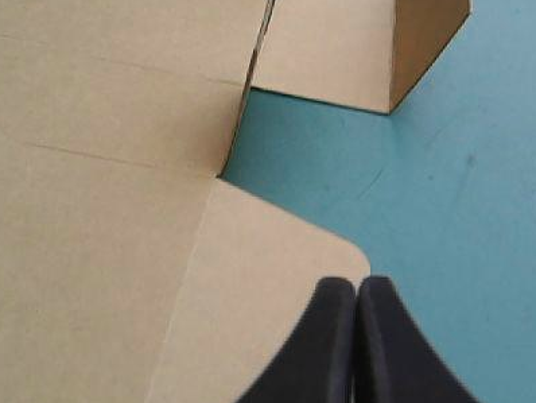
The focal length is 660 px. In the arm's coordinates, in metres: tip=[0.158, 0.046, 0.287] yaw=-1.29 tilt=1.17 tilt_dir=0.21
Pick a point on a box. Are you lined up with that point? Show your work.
Box: pixel (80, 127)
Going straight down, the gripper lands: below the image
Error right in the image ~ -0.137 m
Error up in the image ~ 0.243 m
Image right, in the arm's axes = (cos(yaw), sin(yaw)) = (cos(-1.29), sin(-1.29)) = (0.277, -0.961)
Image up, in the arm's axes = (-sin(yaw), cos(yaw)) = (0.961, 0.277)
Move = error right * image right + error up * image up = -0.137 * (0.277, -0.961) + 0.243 * (0.961, 0.277) = (0.196, 0.199) m
Target = tip + move = (0.158, 0.046) + (0.196, 0.199) = (0.354, 0.245) m
Length of the move = sqrt(0.196**2 + 0.199**2) = 0.279 m
Lined up (within 0.02 m)? 0.279 >= 0.02, so no
